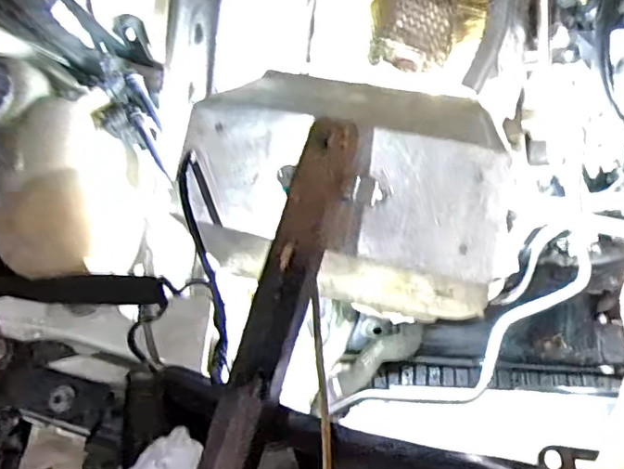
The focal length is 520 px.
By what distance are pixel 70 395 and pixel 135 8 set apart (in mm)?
348

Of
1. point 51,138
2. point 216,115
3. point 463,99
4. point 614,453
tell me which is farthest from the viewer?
point 51,138

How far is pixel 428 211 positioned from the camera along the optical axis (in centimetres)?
34.2

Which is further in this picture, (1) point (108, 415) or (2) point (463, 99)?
(1) point (108, 415)

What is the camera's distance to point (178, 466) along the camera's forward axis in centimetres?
35.6

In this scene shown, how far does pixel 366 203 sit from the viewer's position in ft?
1.150

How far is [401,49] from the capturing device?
379 millimetres

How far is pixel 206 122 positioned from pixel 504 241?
0.301 m

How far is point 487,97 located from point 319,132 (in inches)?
5.19

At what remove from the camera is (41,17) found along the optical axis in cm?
49.4

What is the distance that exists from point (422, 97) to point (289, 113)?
96mm

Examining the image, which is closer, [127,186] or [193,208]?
[193,208]

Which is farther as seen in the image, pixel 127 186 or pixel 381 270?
pixel 127 186

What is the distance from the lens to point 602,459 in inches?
11.47

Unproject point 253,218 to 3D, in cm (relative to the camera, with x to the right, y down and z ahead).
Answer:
(-4.0, -1.2, 38.7)

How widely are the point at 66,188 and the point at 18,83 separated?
0.347 feet

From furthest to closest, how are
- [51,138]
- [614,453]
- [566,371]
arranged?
1. [566,371]
2. [51,138]
3. [614,453]

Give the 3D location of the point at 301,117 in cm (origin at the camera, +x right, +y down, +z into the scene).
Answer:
(-0.6, -8.4, 37.4)

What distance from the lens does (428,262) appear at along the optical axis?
1.116 feet

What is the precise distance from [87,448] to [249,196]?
0.214 metres

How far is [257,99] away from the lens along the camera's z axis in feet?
1.264

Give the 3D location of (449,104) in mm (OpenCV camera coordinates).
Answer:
(99, -93, 356)

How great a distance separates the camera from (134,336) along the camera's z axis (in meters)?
0.413
